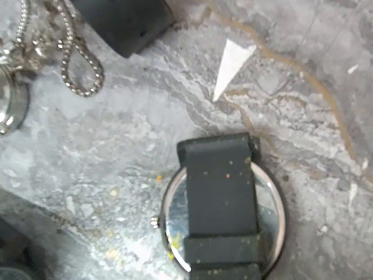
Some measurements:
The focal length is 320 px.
Question: Where along the depth axis is the watch seen at <222, 220>, counting from the camera, in cm?
Answer: 8.3 centimetres

Question: Where along the depth axis is the spot at pixel <321, 262>, counting from the camera, in cm?
Answer: 9.0 centimetres

Question: Where along the depth axis is the spot at pixel <8, 31>, counting from the camera, in cm?
Answer: 14.7 centimetres

Question: Where along the depth axis is the spot at pixel <234, 4>, counting from the camera, in cm?
Answer: 11.0 centimetres

Question: Where along the depth axis is the spot at pixel <234, 130>, counting from the camera, in cm?
Answer: 10.6 centimetres

